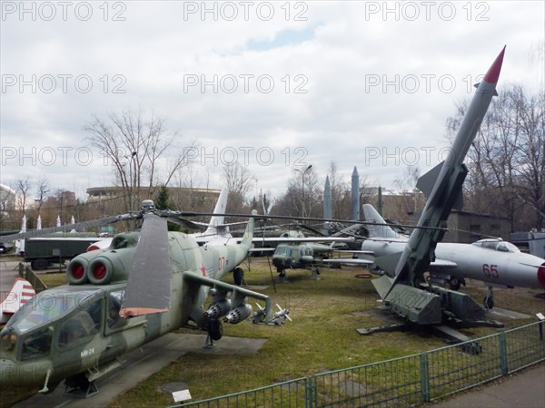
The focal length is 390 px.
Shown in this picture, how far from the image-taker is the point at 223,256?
14.5 metres

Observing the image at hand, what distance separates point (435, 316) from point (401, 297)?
1531 mm

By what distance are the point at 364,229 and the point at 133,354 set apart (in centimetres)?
1611

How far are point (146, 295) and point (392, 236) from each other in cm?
1786

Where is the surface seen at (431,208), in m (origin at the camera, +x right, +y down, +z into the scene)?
(4.92, 0.13, 12.09)

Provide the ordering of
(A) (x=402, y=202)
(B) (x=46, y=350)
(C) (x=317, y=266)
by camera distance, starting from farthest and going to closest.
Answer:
1. (A) (x=402, y=202)
2. (C) (x=317, y=266)
3. (B) (x=46, y=350)

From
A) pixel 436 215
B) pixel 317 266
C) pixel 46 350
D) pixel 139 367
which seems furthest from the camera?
pixel 317 266

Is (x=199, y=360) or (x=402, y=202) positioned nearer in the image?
(x=199, y=360)

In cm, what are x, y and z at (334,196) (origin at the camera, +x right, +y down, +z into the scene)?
(1006, -125, 6338)

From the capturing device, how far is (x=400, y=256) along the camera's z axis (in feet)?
44.8

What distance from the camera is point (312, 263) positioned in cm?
2311

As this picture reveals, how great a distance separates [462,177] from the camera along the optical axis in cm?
1158

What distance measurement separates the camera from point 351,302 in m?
16.9

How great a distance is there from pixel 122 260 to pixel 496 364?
8599 millimetres

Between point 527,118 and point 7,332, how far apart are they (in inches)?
1392

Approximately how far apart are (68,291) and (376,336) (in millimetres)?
8549

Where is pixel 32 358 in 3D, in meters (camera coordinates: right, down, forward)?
(-3.87, 2.49, 6.31)

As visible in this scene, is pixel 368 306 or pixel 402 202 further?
pixel 402 202

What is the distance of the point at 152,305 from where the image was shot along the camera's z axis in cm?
468

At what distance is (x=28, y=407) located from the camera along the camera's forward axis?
7324mm

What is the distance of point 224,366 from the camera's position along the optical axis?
9.38 m

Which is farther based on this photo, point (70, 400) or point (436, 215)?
point (436, 215)

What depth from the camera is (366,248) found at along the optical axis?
829 inches
